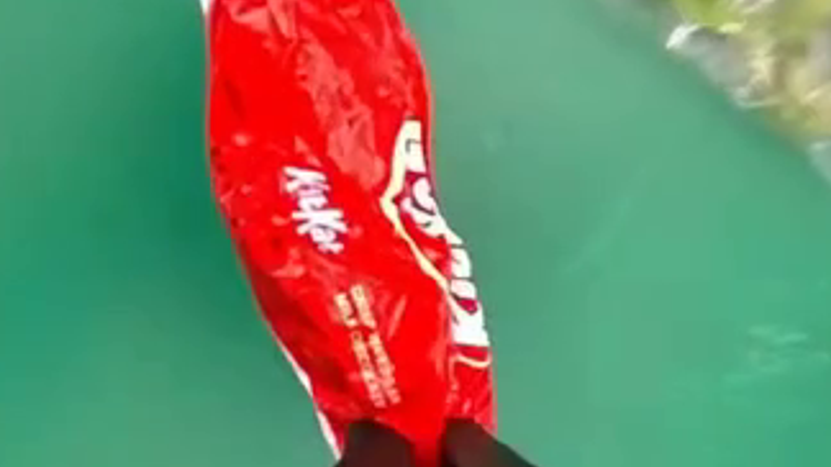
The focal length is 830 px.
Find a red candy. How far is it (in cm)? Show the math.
Position in the image: (360, 252)
Opposite edges: (249, 284), (456, 235)
Apparent span = √((456 - 249)² + (284 - 235)²) = 213 px
Real span ≈ 2.8 cm
Distance from the camera = focal length × real span / apparent span = 830 × 2.8 / 213 = 10.9 cm
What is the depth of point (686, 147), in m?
0.136
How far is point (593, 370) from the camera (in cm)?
14.6
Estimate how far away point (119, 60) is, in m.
0.125
